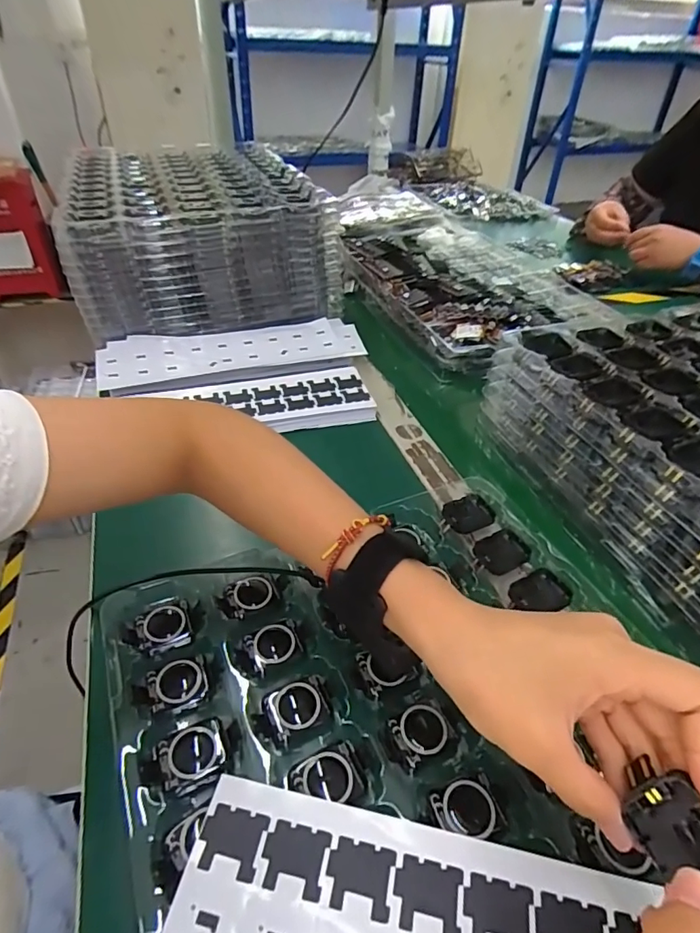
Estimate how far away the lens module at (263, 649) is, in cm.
34.9
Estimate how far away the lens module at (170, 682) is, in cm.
32.7
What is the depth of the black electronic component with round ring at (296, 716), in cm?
32.0
